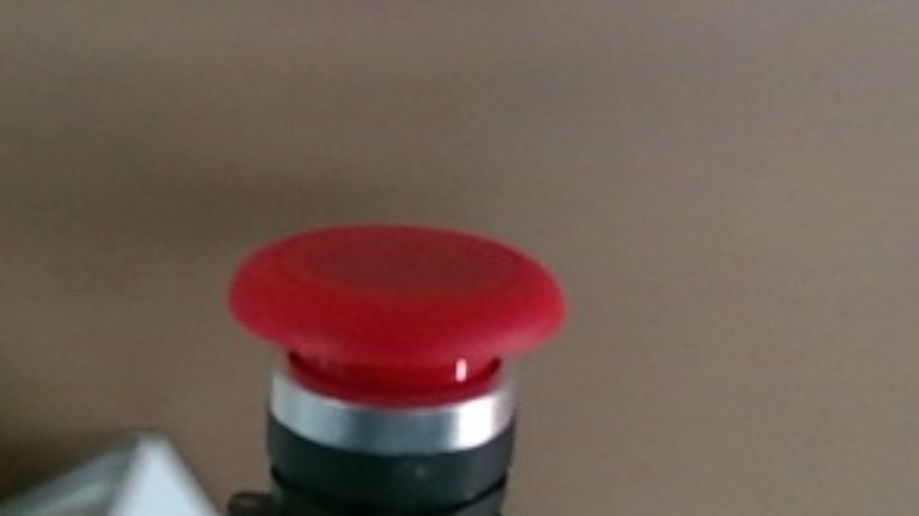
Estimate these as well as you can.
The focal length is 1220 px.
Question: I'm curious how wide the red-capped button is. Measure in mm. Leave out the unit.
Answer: 39

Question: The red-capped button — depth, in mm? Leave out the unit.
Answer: 139

